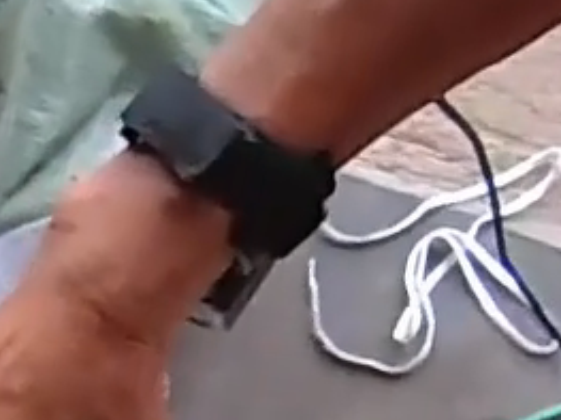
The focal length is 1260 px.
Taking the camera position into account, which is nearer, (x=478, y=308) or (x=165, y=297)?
(x=165, y=297)

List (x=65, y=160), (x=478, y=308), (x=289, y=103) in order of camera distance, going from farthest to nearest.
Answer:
(x=478, y=308)
(x=65, y=160)
(x=289, y=103)

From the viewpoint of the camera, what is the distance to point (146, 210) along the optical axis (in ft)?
1.140

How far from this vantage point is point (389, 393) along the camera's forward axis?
3.164ft

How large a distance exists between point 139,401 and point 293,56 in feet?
0.340

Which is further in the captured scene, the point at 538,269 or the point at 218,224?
the point at 538,269

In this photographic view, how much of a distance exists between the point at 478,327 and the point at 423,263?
7.2 cm

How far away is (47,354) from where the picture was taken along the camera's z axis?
348mm

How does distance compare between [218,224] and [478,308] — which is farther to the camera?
[478,308]

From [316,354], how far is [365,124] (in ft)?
2.122

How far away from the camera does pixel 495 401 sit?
3.080 ft

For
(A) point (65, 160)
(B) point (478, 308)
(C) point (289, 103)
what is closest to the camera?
(C) point (289, 103)

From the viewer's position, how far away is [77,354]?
346 millimetres

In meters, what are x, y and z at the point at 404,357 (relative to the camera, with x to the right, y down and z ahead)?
(0.096, 0.114, 0.976)

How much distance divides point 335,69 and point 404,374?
65.1 cm

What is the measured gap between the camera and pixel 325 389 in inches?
38.45

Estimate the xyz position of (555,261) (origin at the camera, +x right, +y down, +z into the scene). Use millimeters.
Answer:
(219, 40, 989)

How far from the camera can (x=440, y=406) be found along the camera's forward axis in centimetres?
95.0

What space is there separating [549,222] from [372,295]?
0.513 feet

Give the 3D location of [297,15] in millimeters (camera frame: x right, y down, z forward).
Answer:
(5, -53, 349)

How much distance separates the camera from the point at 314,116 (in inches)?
13.75

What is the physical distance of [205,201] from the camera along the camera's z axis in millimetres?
345

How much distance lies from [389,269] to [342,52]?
67.4 cm
